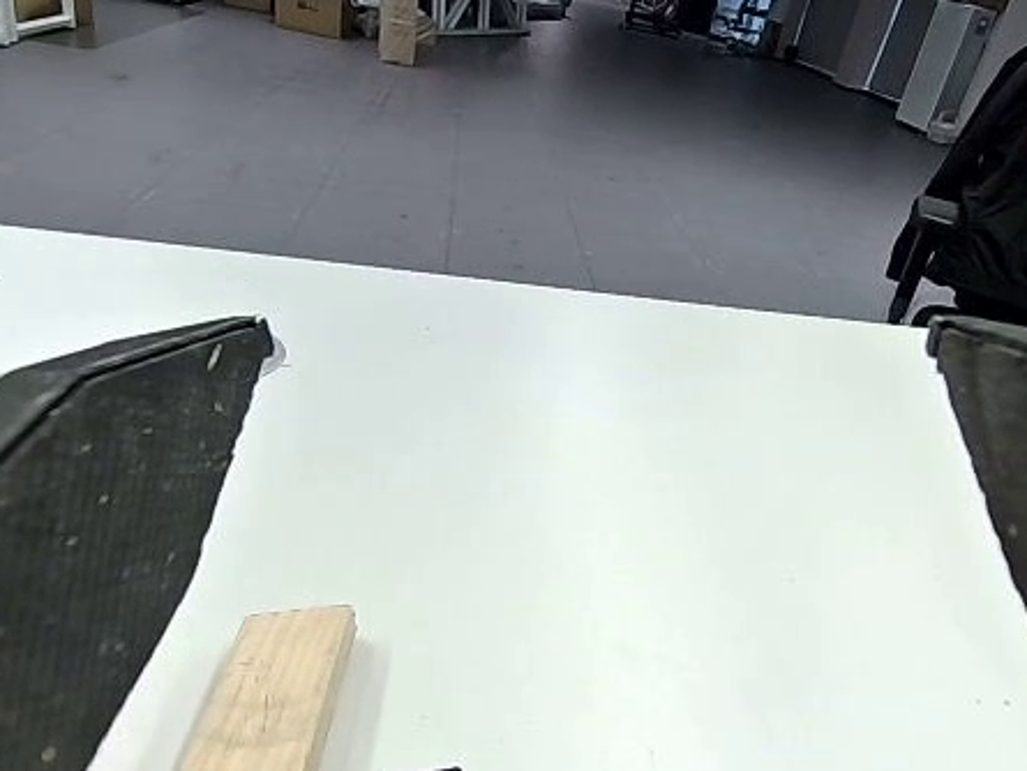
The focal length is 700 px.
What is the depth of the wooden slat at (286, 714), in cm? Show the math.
Actual size ≈ 3.8 cm
Endpoints: (212, 694), (327, 725)
Size in pixels = √((327 − 212)² + (725 − 694)²) = 119 px
Depth = focal length × actual size ÷ size in pixels = 700 × 3.8 ÷ 119 = 22.4 cm
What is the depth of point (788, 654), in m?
0.299
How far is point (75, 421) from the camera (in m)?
0.066
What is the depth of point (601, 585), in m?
0.312
